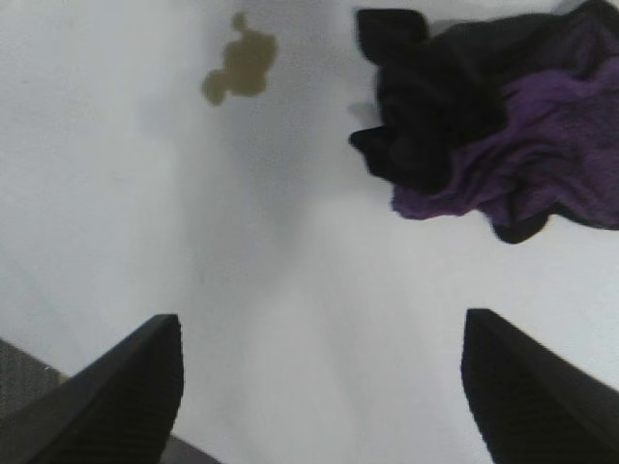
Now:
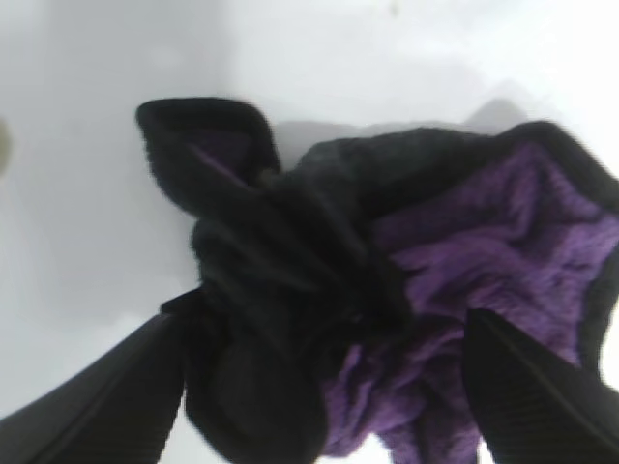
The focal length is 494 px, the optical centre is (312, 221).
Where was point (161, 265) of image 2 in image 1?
[356, 116]
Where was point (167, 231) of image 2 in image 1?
[361, 95]
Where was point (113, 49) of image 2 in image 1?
out of view
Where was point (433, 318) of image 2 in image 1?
[525, 135]
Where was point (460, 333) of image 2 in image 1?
[542, 146]
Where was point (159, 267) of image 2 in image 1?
[355, 117]
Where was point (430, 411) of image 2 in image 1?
[519, 187]
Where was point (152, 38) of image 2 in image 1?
out of view
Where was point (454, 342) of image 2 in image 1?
[538, 151]
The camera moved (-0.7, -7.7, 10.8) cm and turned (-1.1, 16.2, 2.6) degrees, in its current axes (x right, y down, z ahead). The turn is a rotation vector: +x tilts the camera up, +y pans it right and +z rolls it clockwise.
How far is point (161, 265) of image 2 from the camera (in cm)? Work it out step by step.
Same point in image 1: (356, 116)
Lens distortion: small
With the camera's turn undone = (356, 116) rotated by (1.1, -16.2, -2.6) degrees = (210, 105)
Disparity in y = 105 - 265 = -160 px
Pixels from centre = 105 - 221 = -116 px
Depth = (focal length · move down - pixels from centre · move ahead) / disparity = (494 · (-7.7) - (-116) · 10.8) / (-160) = (-3803.8 - (-1252.8)) / (-160) = -2551 / (-160) = 15.9 cm
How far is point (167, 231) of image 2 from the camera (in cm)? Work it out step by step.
Same point in image 1: (361, 95)
Lens distortion: small
With the camera's turn undone = (361, 95) rotated by (1.1, -16.2, -2.6) degrees = (214, 84)
Disparity in y = 84 - 231 = -147 px
Pixels from centre = 84 - 221 = -137 px
Depth = (focal length · move down - pixels from centre · move ahead) / disparity = (494 · (-7.7) - (-137) · 10.8) / (-147) = (-3803.8 - (-1479.6)) / (-147) = -2324.2 / (-147) = 15.8 cm
